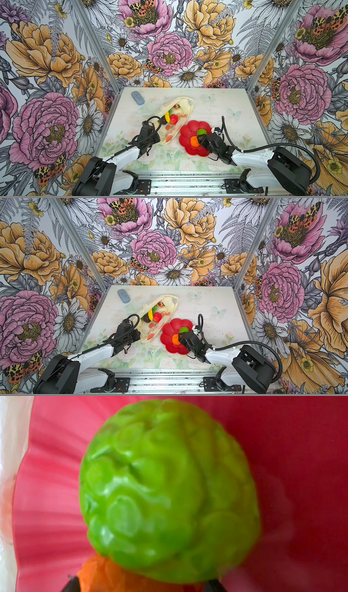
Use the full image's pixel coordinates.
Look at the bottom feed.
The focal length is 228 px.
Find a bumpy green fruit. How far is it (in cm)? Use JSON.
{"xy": [168, 489], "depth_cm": 7.5}
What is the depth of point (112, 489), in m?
0.082
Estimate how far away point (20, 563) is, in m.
0.178
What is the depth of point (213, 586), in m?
0.086
